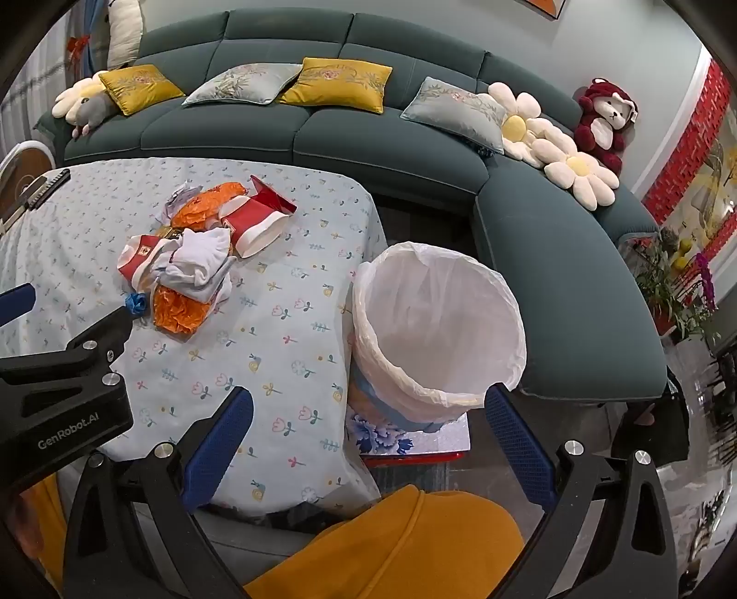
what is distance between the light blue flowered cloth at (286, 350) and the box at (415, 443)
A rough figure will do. 0.34 meters.
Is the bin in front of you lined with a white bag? Yes, it is.
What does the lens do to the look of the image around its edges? The wide-angle lens bends the scene and leaves dark, rounded corners.
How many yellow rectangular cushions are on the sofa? There are two yellow rectangular cushions on the sofa.
